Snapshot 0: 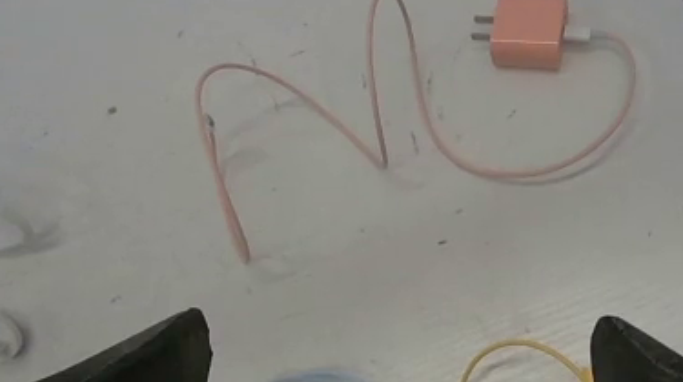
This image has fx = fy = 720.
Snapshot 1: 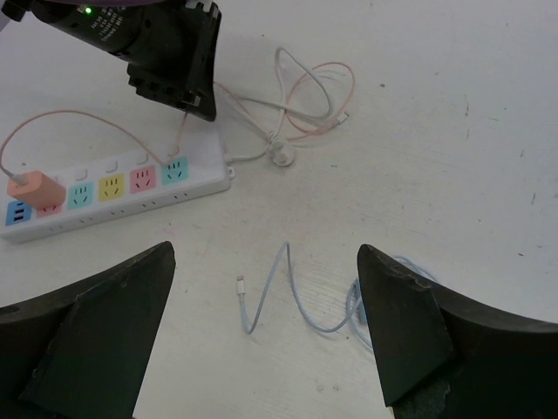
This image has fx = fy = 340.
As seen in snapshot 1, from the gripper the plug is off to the left.
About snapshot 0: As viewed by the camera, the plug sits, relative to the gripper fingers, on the right.
